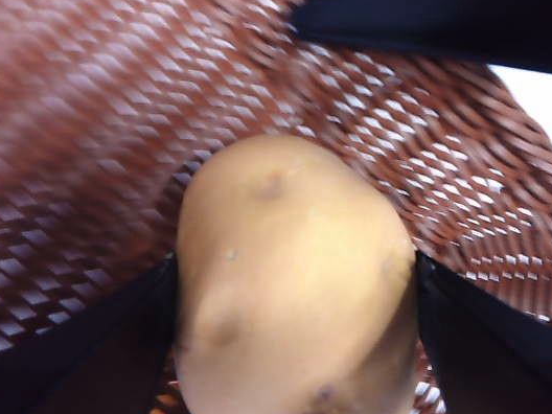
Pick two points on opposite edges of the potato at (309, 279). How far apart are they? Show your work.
Actual span ≈ 5.8 cm
Endpoints: (180, 279), (412, 279)
Span in the image = 412 - 180 = 232 px
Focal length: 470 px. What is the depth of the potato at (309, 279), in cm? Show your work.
Depth = focal length * actual span / span in the image = 470 * 5.8 / 232 = 11.8 cm
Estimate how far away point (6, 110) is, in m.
0.154
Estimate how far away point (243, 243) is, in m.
0.111
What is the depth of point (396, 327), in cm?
11.5
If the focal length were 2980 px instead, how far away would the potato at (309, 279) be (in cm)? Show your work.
Depth = focal length * actual span / span in the image = 2980 * 5.8 / 232 = 74.5 cm
